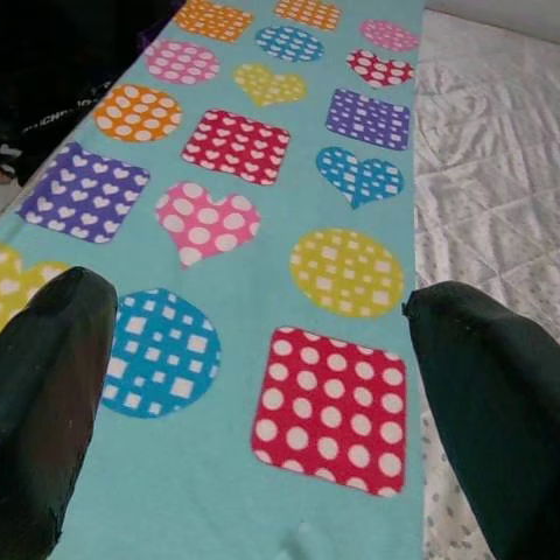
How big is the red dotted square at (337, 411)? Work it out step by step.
Actual size ≈ 13.4 cm
Opposite edges: (262, 392), (405, 429)
Size in the image = √((405 - 262)² + (429 - 392)²) = 148 px
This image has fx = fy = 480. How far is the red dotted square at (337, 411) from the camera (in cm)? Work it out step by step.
Distance = focal length · actual size / size in the image = 480 · 13.4 / 148 = 43.5 cm
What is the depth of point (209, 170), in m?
0.625
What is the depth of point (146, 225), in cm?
54.9
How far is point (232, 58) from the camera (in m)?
0.817
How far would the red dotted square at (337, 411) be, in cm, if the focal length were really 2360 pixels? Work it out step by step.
Distance = focal length · actual size / size in the image = 2360 · 13.4 / 148 = 213.7 cm
